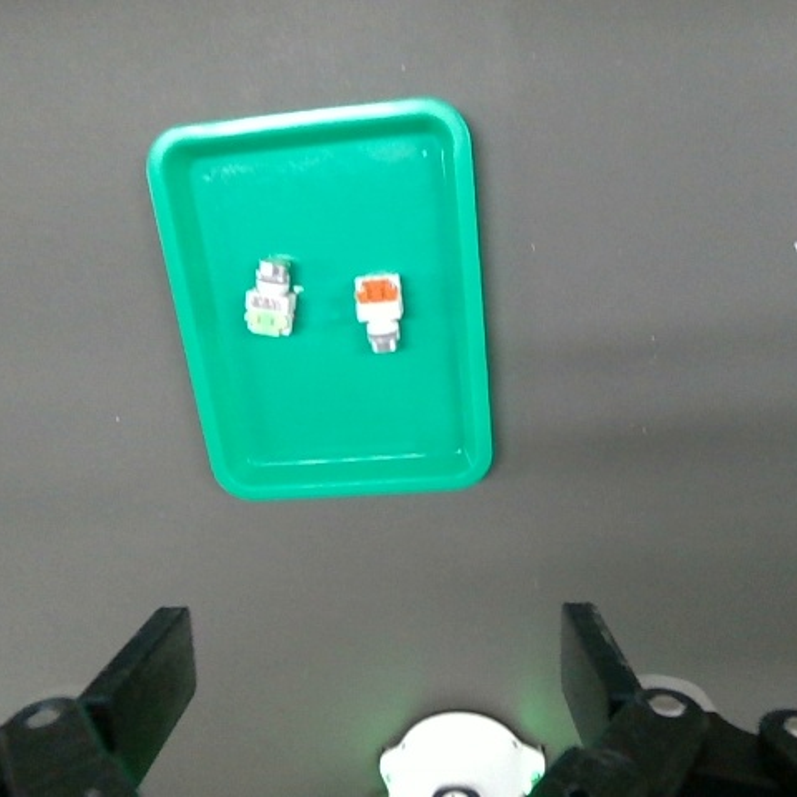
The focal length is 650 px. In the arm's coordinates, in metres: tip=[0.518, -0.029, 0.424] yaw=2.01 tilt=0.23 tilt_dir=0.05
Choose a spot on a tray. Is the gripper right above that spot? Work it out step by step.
Tray: pixel (361, 190)
Where the gripper would land: (451, 331)
Error right in the picture ≈ -0.076 m
Error up in the picture ≈ 0.121 m
Picture right, in the arm's axes = (cos(yaw), sin(yaw)) = (cos(2.01), sin(2.01)) = (-0.425, 0.905)
Picture up, in the arm's axes = (-sin(yaw), cos(yaw)) = (-0.905, -0.425)
Move = error right × picture right + error up × picture up = -0.076 × (-0.425, 0.905) + 0.121 × (-0.905, -0.425) = (-0.077, -0.120) m
Goal = tip + move = (0.518, -0.029) + (-0.077, -0.120) = (0.441, -0.149) m
Distance to move = √((-0.077)² + (-0.120)²) = 0.143 m
Lined up (within 0.02 m)? 0.143 ≥ 0.02, so no
